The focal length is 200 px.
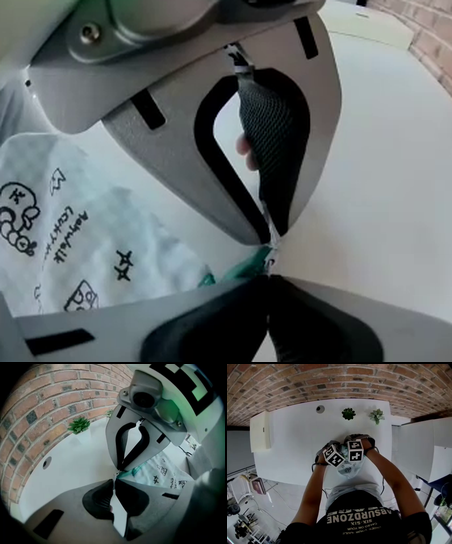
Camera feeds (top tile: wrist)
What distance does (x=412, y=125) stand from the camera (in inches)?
6.70

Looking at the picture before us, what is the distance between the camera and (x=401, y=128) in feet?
0.556

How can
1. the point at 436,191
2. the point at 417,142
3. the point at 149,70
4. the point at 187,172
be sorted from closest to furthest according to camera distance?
the point at 149,70 → the point at 187,172 → the point at 436,191 → the point at 417,142

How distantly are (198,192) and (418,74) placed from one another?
48.3 cm

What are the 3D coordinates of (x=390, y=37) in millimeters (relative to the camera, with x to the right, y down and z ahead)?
(431, -404, 351)

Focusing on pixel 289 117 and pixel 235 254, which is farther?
pixel 235 254

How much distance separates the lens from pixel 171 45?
0.066 meters

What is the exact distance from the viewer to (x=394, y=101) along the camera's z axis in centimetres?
20.0

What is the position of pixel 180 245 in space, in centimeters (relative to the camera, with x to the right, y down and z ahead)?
(-2.7, 3.6, 11.2)

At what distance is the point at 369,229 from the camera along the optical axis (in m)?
0.115

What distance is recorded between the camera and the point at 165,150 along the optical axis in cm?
8.9

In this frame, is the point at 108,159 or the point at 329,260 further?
the point at 108,159

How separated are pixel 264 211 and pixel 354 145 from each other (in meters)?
0.118

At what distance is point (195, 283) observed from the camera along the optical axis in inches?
3.82

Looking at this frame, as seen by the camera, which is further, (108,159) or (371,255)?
(108,159)

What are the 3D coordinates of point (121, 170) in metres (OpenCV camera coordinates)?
(-0.097, -0.009, 0.180)

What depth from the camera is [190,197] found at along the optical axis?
0.103 meters

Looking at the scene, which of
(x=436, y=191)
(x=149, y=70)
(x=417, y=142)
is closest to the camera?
(x=149, y=70)

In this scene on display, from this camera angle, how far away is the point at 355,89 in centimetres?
22.1

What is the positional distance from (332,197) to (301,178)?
1.84 inches

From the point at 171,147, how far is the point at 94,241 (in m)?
0.069

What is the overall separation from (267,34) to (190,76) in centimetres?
3.9

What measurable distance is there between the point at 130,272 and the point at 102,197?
0.047 meters
